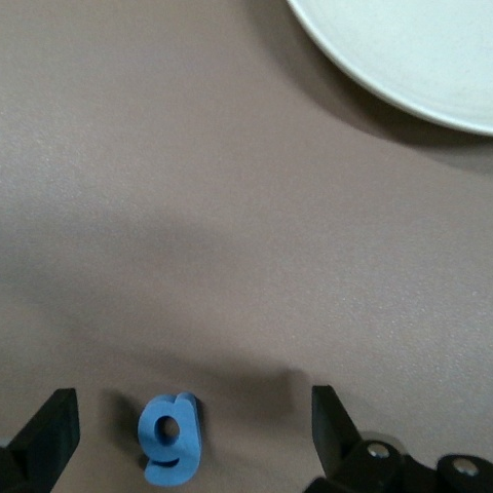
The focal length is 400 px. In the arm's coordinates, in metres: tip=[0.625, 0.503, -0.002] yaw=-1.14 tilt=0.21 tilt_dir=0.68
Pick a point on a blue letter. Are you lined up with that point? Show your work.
Blue letter: pixel (175, 456)
Spot straight below the gripper: (195, 392)
Gap right in the image ≈ -0.008 m
Gap up in the image ≈ -0.023 m
Image right, in the arm's axes = (cos(yaw), sin(yaw)) = (cos(-1.14), sin(-1.14)) = (0.418, -0.909)
Image up, in the arm's axes = (-sin(yaw), cos(yaw)) = (0.909, 0.418)
Move = gap right × image right + gap up × image up = -0.008 × (0.418, -0.909) + (-0.023) × (0.909, 0.418) = (-0.024, -0.002) m
New position = tip + move = (0.625, 0.503) + (-0.024, -0.002) = (0.601, 0.501) m
Length of the move = √((-0.024)² + (-0.002)²) = 0.024 m
Lined up (within 0.02 m)? 0.024 ≥ 0.02, so no
